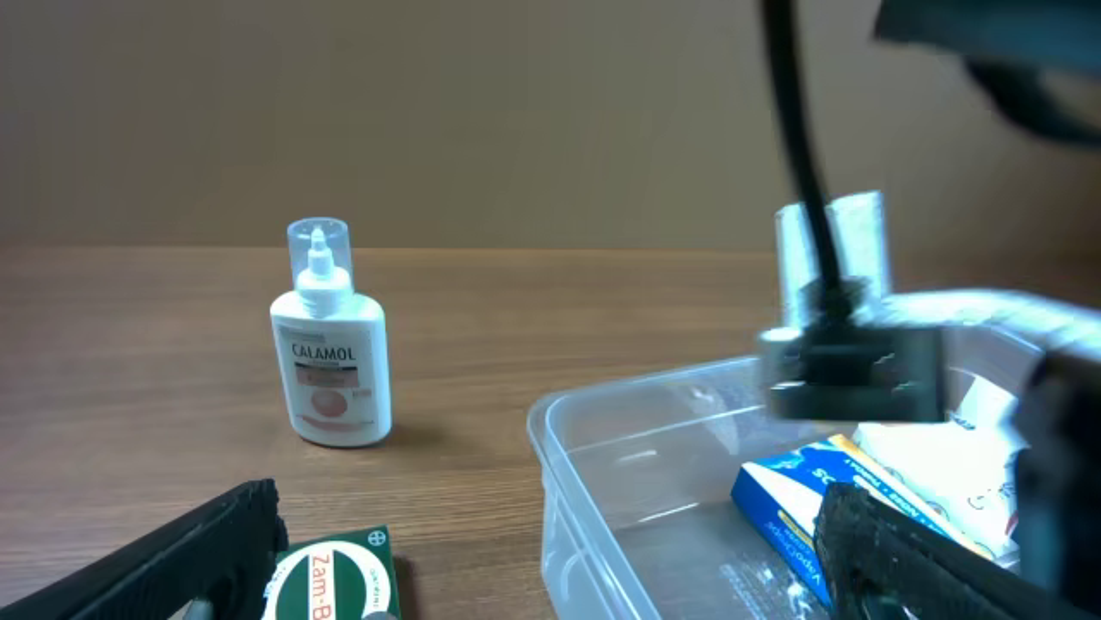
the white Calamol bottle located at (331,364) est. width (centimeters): 6.1
